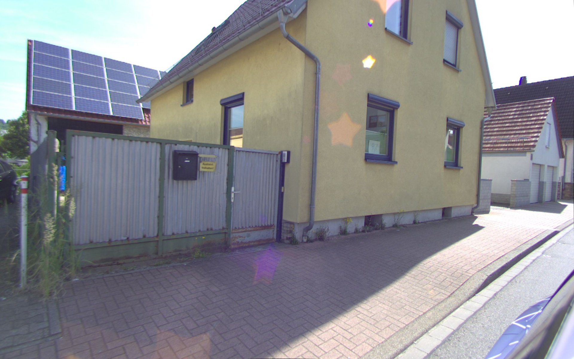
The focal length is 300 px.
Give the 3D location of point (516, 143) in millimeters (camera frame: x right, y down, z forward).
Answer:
(11946, -1594, 15202)

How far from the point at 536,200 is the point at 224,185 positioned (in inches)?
744

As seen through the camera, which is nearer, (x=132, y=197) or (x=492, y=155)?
(x=132, y=197)

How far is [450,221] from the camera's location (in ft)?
27.7

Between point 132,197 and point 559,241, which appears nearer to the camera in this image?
point 132,197

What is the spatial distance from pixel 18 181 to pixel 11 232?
0.52m

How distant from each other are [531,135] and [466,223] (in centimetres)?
1093

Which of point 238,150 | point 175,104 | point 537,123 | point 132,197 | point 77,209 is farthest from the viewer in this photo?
point 537,123

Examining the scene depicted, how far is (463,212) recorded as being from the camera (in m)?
9.56

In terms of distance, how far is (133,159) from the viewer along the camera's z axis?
3.75 m

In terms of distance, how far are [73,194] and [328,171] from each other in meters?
3.96

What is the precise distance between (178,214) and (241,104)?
2.30m

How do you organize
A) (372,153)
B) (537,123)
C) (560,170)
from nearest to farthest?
(372,153), (537,123), (560,170)

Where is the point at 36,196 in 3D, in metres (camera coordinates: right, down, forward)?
(-2.70, 0.22, 3.25)

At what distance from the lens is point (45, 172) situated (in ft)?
10.9

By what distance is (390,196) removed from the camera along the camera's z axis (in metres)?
6.87

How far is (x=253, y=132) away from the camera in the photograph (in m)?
5.18

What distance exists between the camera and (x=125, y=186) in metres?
3.82

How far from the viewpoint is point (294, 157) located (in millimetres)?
5085

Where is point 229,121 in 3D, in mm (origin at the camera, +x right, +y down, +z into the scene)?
(-1063, -1027, 5833)

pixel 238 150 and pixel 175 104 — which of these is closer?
pixel 238 150

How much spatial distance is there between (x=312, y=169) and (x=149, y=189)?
8.94 ft

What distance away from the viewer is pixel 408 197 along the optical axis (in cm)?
735
